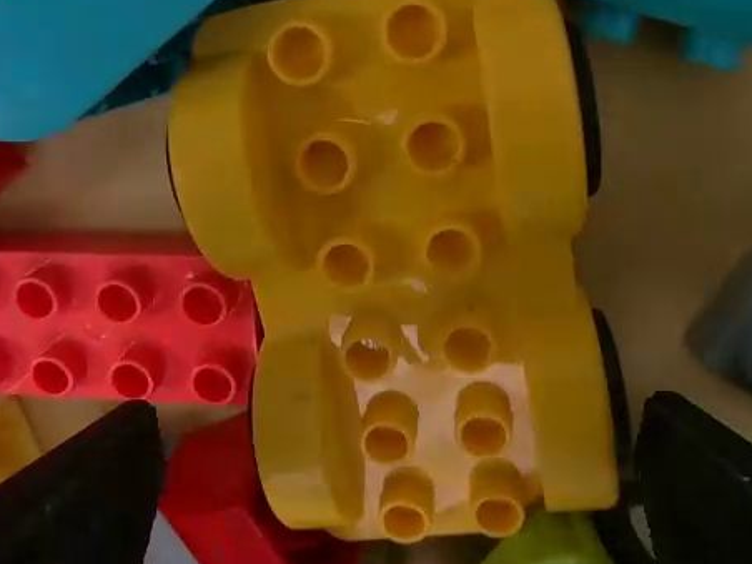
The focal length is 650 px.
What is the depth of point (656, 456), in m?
0.09
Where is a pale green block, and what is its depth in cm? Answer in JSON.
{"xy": [556, 553], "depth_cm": 10.6}
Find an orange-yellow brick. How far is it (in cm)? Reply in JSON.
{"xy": [378, 142], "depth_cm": 9.8}
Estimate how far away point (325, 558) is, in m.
0.12
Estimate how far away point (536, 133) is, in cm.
8.7
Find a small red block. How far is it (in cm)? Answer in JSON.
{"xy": [79, 316], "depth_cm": 12.5}
